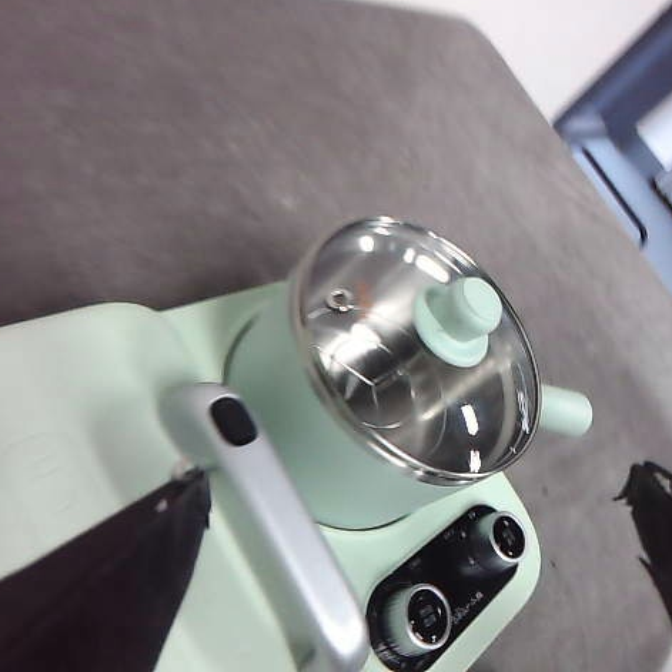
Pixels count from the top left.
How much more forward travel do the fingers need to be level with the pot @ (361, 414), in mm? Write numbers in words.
one hundred seventy-two millimetres
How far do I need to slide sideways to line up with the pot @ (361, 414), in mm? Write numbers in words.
thirty millimetres to the left
